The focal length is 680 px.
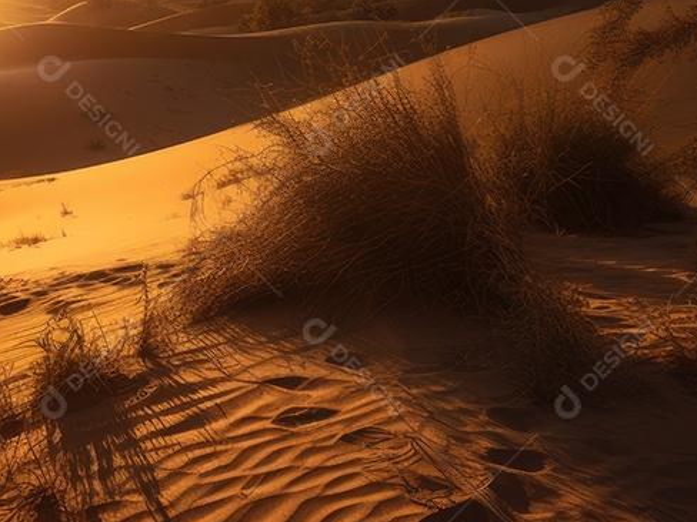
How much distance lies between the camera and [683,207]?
7.59 metres

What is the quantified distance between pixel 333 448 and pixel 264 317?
4.83 feet

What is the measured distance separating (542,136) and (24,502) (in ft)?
18.5

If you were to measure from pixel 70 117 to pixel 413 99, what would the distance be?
20.1m

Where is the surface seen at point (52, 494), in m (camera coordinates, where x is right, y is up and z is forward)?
(-1.14, -0.90, 2.48)

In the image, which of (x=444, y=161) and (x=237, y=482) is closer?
(x=237, y=482)

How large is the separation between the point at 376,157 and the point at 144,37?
97.1 feet

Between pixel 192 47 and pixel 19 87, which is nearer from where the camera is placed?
pixel 19 87

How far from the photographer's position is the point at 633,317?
4395 millimetres

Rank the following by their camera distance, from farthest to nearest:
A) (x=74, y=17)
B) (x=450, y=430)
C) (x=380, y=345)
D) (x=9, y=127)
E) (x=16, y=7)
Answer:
(x=16, y=7), (x=74, y=17), (x=9, y=127), (x=380, y=345), (x=450, y=430)

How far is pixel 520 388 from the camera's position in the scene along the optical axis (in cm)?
336

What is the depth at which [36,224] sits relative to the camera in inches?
352

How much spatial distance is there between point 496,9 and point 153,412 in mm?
42597

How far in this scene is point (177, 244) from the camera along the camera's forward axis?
6289mm

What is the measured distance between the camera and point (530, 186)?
6656 mm

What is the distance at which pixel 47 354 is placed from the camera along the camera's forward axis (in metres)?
3.29

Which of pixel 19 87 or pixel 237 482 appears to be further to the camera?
pixel 19 87

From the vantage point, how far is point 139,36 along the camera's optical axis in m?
30.5

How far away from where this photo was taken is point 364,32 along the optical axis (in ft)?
94.2

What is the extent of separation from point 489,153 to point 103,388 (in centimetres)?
412

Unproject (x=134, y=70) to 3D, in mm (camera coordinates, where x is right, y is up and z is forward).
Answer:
(-8567, 7656, 25848)

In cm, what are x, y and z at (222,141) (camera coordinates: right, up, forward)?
(-255, 239, 1322)

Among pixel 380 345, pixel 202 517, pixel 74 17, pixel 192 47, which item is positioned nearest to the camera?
pixel 202 517
